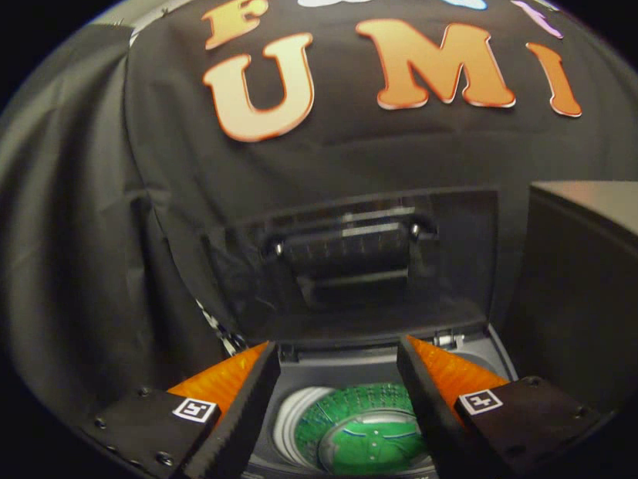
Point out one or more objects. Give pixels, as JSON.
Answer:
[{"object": "grey top-loading washing machine", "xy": [491, 346]}]

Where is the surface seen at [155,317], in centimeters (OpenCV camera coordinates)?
(-50.5, 26.6, 62.2)

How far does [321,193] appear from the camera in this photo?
0.63 metres

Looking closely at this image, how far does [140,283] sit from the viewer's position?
0.59m

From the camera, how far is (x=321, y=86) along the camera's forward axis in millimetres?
507

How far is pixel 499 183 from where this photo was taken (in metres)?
0.51

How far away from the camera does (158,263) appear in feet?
2.18

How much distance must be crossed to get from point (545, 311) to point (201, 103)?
3.092 ft

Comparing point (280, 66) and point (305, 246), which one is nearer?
point (305, 246)

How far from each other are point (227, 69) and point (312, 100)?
29.6 centimetres

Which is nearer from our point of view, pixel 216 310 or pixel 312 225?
pixel 312 225

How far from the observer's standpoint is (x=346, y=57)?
45.9 cm

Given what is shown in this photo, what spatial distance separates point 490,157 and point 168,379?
118.7 cm

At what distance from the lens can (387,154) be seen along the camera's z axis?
549 mm

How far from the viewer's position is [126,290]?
1.785 feet

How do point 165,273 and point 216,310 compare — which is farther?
point 216,310

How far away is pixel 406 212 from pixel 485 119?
48.1 centimetres

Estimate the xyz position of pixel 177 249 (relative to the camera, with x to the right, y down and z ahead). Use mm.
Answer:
(-446, 32, 709)
